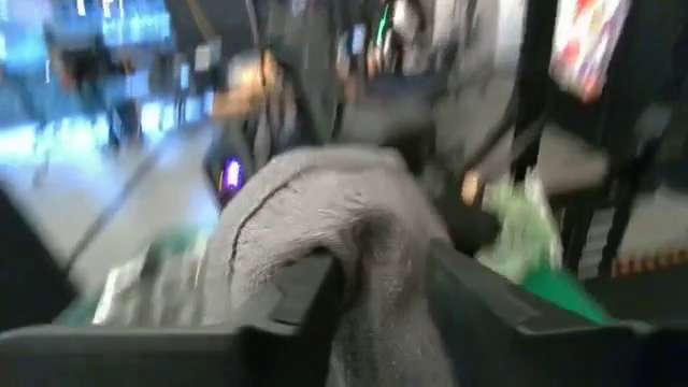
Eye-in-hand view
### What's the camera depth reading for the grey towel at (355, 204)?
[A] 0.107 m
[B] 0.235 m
A

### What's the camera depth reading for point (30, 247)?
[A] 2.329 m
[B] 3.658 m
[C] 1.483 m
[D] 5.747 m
C

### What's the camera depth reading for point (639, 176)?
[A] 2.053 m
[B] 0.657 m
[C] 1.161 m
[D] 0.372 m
B

